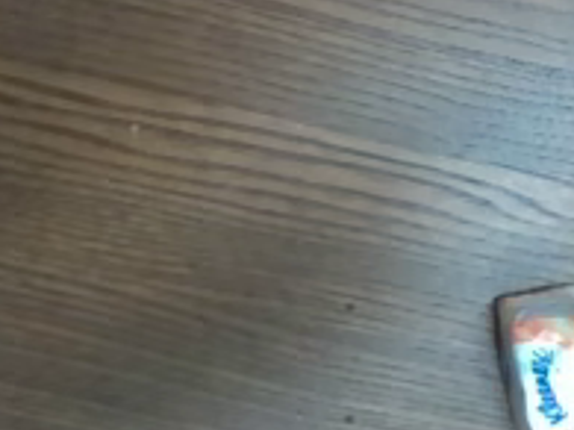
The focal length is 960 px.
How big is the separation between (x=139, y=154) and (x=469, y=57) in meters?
0.123

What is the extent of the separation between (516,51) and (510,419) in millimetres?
140

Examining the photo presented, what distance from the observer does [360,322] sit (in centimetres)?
35.8

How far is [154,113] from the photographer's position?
35.8cm

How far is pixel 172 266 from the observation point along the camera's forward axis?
0.361m

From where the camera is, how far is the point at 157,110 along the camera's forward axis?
357mm

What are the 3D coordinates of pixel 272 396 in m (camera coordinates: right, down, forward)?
(-0.004, 0.068, 0.362)

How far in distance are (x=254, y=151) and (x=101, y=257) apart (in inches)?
2.61

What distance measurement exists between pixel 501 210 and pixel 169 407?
0.468ft

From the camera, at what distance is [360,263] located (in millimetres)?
357

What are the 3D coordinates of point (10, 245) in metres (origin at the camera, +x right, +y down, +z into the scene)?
(-0.095, 0.012, 0.364)

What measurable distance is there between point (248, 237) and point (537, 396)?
11.9cm

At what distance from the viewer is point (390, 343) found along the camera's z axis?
0.358 meters

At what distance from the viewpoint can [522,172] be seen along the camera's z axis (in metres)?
0.351

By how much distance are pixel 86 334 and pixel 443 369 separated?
0.426 feet

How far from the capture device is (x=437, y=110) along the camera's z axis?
351 millimetres

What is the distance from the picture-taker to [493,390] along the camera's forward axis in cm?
35.7

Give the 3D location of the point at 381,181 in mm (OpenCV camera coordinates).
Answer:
(35, -12, 354)
